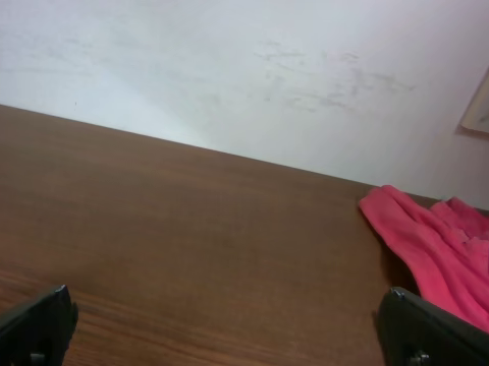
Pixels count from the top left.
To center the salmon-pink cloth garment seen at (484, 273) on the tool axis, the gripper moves 29.1 cm to the right and 17.8 cm down.
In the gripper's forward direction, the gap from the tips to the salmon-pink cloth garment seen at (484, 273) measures 22.5 cm.
